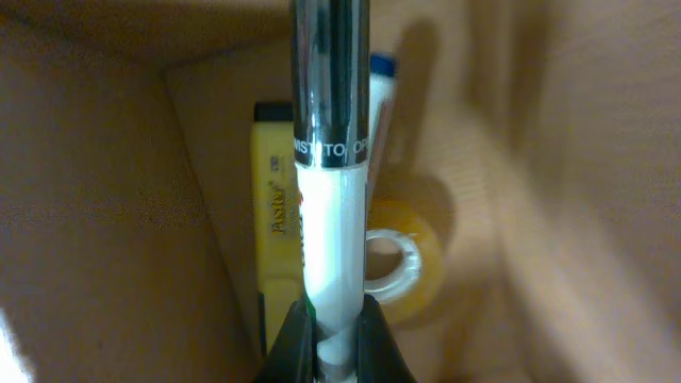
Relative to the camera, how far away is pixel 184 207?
0.150 meters

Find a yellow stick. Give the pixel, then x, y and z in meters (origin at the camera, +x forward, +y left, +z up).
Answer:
[275,202], at (0.146, 0.026, -0.005)

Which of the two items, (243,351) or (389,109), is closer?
(389,109)

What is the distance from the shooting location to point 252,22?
0.438 ft

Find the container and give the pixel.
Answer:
[118, 214]

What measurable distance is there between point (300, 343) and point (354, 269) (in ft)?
0.060

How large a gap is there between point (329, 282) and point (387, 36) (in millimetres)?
119

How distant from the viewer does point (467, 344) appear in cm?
17.6

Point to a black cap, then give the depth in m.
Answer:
(331,85), 0.060 m

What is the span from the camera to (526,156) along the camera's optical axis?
0.160 m

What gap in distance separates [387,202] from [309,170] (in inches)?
3.81

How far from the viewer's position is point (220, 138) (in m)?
0.158

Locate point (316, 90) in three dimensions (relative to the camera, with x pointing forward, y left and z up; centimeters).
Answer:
(6.1, 0.4, 1.8)

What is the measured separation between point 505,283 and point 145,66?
0.639 ft

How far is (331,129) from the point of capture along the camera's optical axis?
6.3 centimetres

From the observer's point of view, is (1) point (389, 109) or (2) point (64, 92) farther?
(1) point (389, 109)

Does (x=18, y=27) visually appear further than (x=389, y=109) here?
No

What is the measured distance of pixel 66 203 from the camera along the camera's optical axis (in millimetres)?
101

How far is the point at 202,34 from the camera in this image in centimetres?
13.5

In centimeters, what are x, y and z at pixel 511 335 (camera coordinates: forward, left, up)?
(17.6, -8.9, -7.5)
